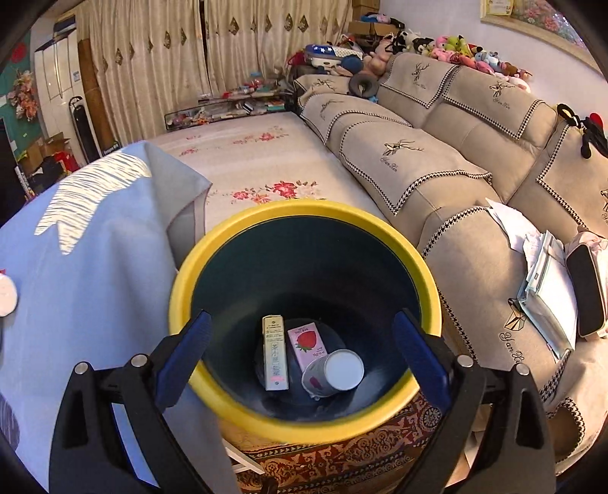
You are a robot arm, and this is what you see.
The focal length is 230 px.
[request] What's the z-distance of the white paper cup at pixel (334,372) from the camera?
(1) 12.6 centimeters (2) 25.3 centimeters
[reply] 2
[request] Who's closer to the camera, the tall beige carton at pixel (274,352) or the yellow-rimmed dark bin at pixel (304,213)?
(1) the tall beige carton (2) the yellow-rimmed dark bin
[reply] 2
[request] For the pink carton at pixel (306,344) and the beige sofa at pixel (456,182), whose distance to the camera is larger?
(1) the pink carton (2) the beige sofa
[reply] 2
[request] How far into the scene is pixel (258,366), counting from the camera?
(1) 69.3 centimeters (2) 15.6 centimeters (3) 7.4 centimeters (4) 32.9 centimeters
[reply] 4
